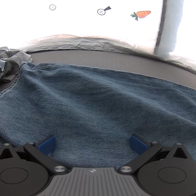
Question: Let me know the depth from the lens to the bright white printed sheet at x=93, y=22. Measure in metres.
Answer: 0.355 m

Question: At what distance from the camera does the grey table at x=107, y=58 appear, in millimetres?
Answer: 348 mm

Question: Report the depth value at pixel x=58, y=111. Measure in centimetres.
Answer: 16.6 cm

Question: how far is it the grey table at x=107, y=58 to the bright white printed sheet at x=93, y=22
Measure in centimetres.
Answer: 16.2 cm

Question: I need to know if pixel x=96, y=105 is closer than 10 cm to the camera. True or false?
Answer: false

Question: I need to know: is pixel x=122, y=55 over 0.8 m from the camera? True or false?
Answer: false

